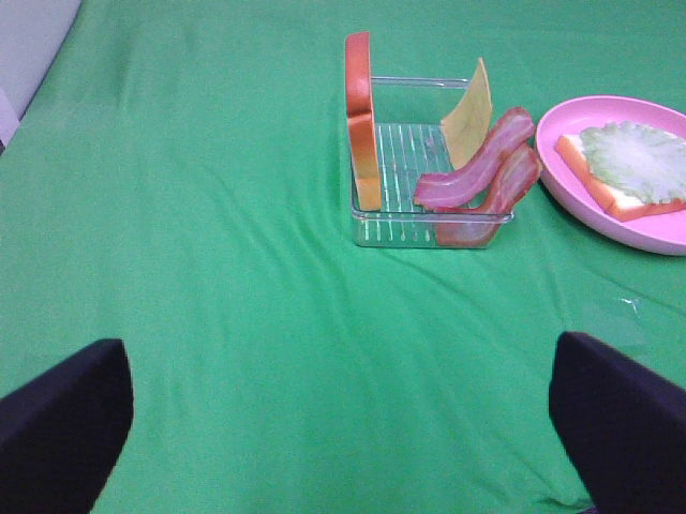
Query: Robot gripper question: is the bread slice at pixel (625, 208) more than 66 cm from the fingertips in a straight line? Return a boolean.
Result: False
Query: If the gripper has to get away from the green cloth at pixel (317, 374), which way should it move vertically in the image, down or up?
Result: Up.
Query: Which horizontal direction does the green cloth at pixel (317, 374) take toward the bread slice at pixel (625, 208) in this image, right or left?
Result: Right.
